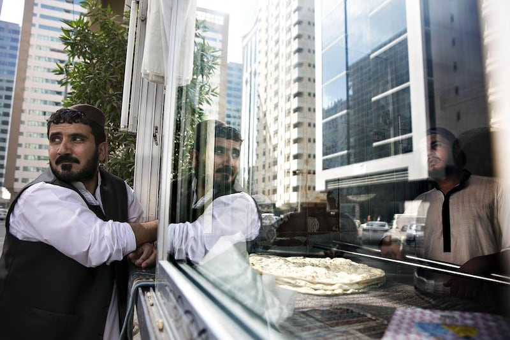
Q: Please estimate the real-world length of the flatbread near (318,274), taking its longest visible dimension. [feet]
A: About 1.4 feet.
